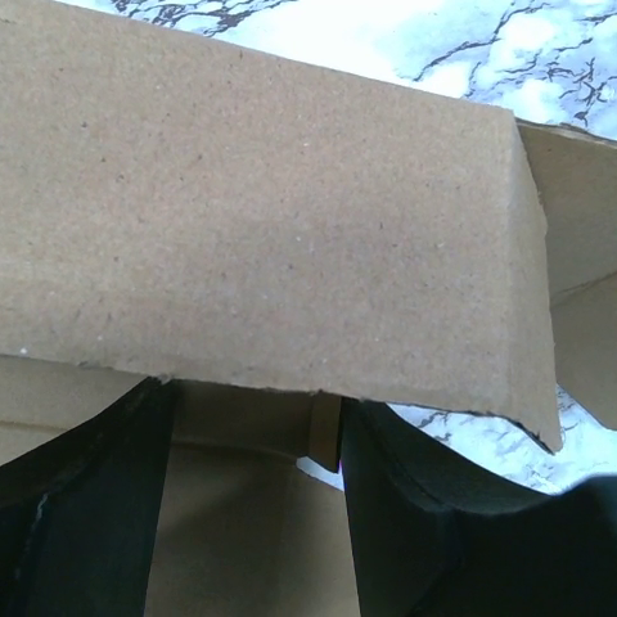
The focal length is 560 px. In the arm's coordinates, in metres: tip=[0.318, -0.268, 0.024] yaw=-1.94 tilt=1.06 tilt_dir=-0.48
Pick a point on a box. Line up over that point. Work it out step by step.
Box: pixel (72, 199)
Going straight down, the gripper lands at: (253, 385)
Offset right in the picture ~ -0.039 m
Offset up in the picture ~ 0.025 m
Picture right, in the arm's axes = (cos(yaw), sin(yaw)) = (cos(-1.94), sin(-1.94)) = (-0.361, -0.933)
Picture up, in the arm's axes = (-sin(yaw), cos(yaw)) = (0.933, -0.361)
Move = offset right * picture right + offset up * picture up = -0.039 * (-0.361, -0.933) + 0.025 * (0.933, -0.361) = (0.037, 0.027) m
Target = tip + move = (0.318, -0.268) + (0.037, 0.027) = (0.355, -0.241) m
Distance to move = sqrt(0.037**2 + 0.027**2) = 0.046 m
Lined up before moving (within 0.02 m)? 0.046 >= 0.02, so no
